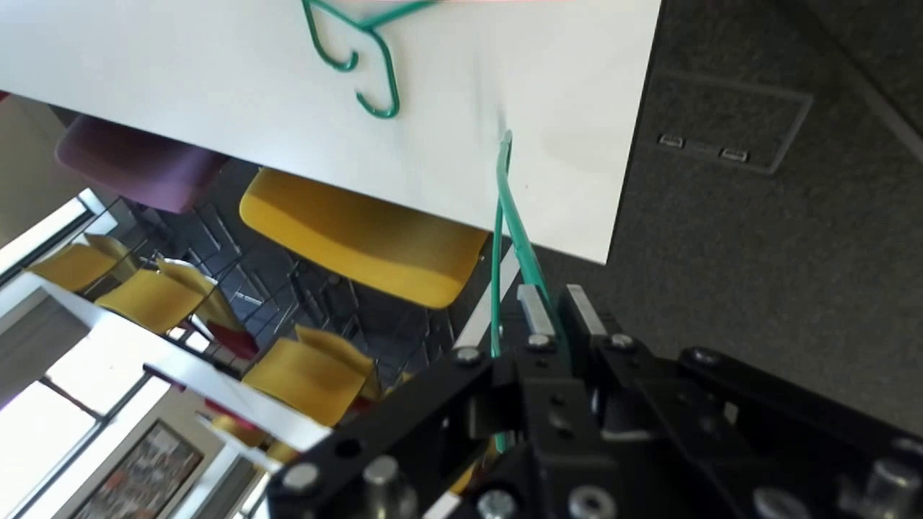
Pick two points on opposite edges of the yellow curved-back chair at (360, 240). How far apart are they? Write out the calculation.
True size ≈ 45.8 cm
Endpoints: (239, 206), (471, 273)
Apparent size = √((471 − 239)² + (273 − 206)²) = 241 px
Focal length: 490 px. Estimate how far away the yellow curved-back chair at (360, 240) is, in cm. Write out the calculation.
Distance = focal length × true size ÷ apparent size = 490 × 45.8 ÷ 241 = 93.1 cm
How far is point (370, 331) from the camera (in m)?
3.009
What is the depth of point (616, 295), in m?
1.776
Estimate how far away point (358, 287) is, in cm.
266.7
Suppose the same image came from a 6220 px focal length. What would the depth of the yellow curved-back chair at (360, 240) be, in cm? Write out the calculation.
Distance = focal length × true size ÷ apparent size = 6220 × 45.8 ÷ 241 = 1182.1 cm
